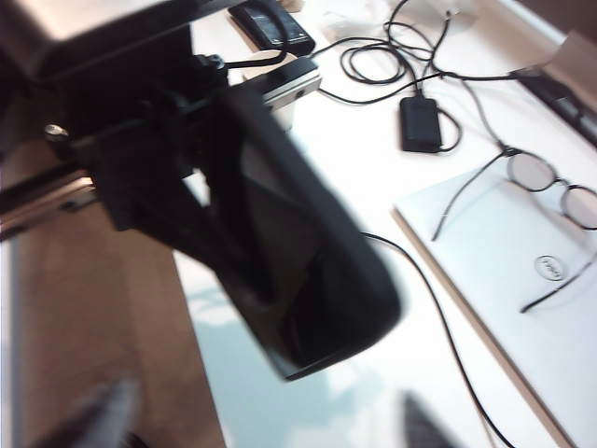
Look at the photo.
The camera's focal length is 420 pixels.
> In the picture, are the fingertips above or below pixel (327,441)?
Above
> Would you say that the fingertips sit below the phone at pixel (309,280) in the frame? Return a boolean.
True
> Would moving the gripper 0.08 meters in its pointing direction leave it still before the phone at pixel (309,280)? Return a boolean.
False
